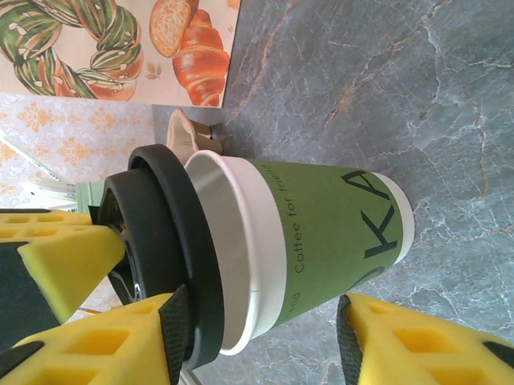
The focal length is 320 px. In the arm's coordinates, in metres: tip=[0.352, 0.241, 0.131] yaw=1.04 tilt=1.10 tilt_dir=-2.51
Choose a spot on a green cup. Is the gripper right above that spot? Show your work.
Green cup: pixel (320, 232)
Going straight down, the gripper lands at: (468, 253)
Offset right in the picture ≈ -0.016 m
Offset up in the picture ≈ 0.015 m
Picture right, in the arm's axes = (cos(yaw), sin(yaw)) = (cos(1.04), sin(1.04)) = (0.506, 0.862)
Picture up, in the arm's axes = (-sin(yaw), cos(yaw)) = (-0.862, 0.506)
Move = offset right × picture right + offset up × picture up = -0.016 × (0.506, 0.862) + 0.015 × (-0.862, 0.506) = (-0.021, -0.006) m
New position = tip + move = (0.352, 0.241) + (-0.021, -0.006) = (0.331, 0.235) m
Length of the move = √((-0.021)² + (-0.006)²) = 0.022 m
Lined up (within 0.02 m)? 0.022 ≥ 0.02, so no
